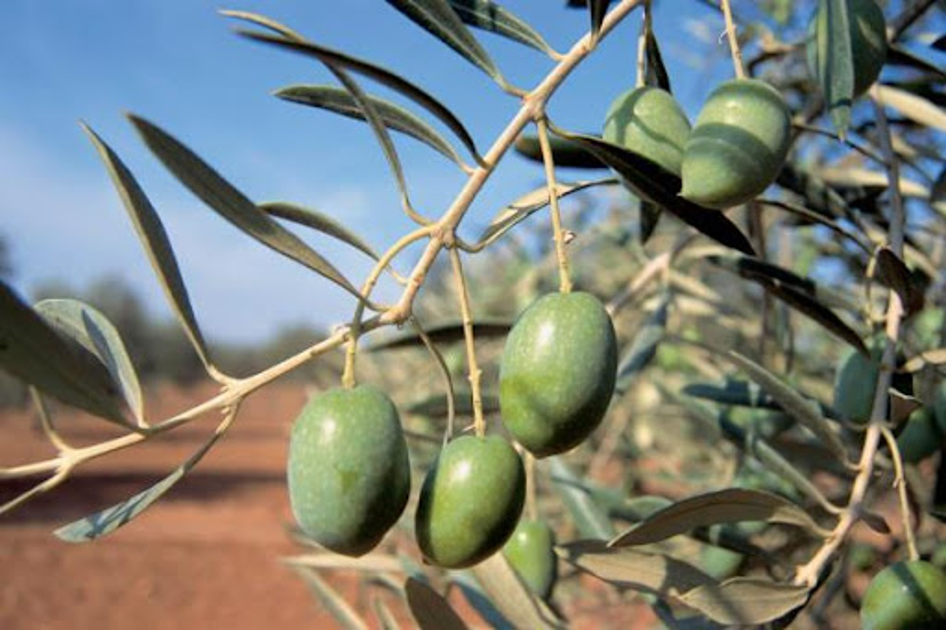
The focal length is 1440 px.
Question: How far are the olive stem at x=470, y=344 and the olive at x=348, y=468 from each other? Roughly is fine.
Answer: 1 inch.

